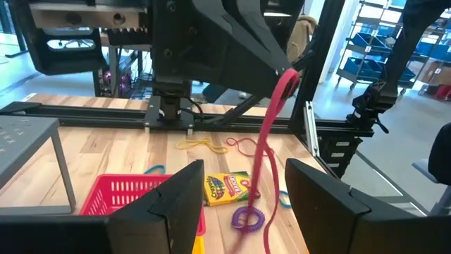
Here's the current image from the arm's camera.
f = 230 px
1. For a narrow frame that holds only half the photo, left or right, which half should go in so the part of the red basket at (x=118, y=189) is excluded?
right
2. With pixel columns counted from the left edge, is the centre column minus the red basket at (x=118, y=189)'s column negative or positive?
positive
